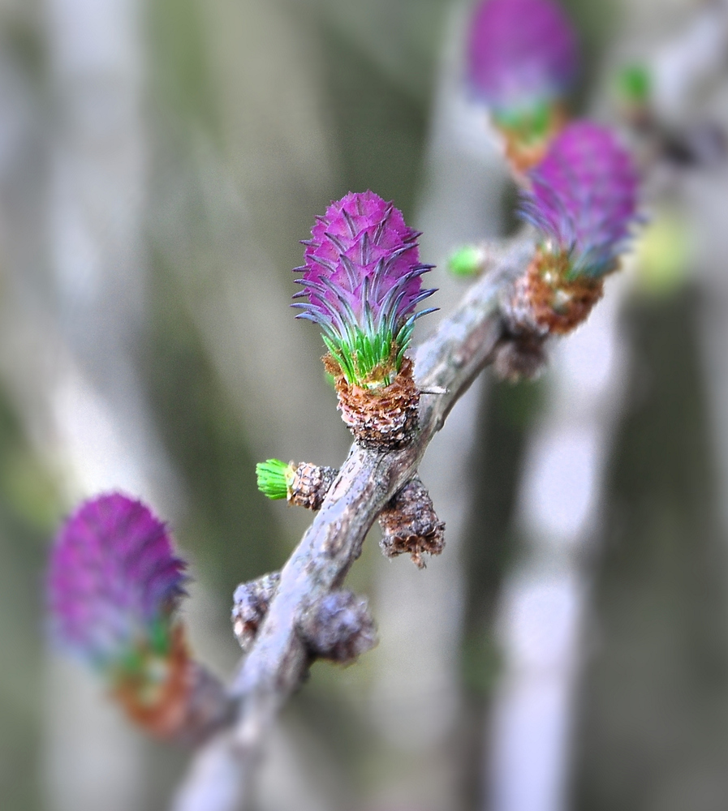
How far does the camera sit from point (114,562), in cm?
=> 10.8 cm.
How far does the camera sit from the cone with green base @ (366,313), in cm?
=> 11.4 cm.
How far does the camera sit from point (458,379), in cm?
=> 13.7 cm.
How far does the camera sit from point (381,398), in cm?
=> 11.8 cm.
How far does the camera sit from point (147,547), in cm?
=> 11.1 cm.
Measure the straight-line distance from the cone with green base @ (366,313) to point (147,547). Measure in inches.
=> 1.2 in.
